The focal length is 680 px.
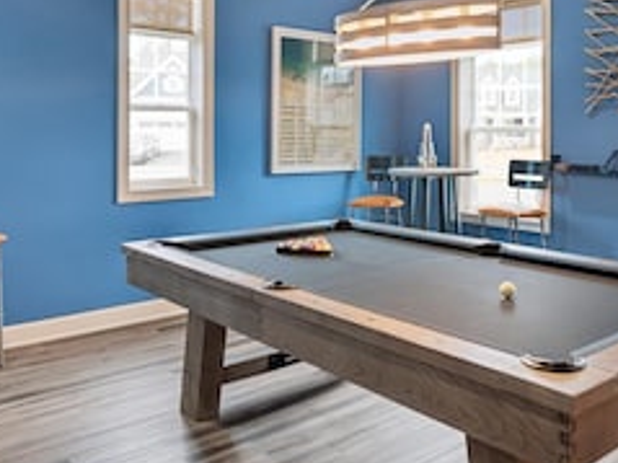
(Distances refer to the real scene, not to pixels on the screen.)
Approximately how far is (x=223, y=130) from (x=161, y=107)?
1.59 ft

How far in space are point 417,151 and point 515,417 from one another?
180 inches

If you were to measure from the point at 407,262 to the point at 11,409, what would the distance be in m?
1.95

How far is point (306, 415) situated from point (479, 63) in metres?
3.33

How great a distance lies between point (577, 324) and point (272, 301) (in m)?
0.92

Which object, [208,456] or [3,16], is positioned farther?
[3,16]

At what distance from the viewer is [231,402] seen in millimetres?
3396

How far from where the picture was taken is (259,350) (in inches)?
166

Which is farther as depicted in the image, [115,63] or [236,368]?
[115,63]

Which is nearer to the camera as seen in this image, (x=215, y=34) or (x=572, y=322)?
(x=572, y=322)

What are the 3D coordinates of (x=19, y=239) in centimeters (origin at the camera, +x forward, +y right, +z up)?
(429, -166, 0)

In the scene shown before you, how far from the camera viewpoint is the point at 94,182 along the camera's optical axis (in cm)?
450

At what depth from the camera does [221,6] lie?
4841mm

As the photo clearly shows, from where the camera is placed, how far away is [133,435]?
10.1ft

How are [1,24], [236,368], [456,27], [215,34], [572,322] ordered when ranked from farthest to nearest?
[215,34] > [1,24] > [236,368] > [456,27] > [572,322]

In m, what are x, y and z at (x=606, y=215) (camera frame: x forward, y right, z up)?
(4.39, 2.03, 0.12)

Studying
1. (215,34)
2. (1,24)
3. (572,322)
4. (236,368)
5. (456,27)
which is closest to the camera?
(572,322)

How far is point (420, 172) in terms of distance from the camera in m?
4.73

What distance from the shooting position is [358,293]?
7.50 ft

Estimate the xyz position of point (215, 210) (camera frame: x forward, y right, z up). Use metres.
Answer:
(5.03, -0.63, 0.19)

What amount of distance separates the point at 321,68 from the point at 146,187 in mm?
1703

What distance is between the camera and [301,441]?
2963 mm

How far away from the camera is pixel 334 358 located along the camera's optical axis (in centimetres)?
200
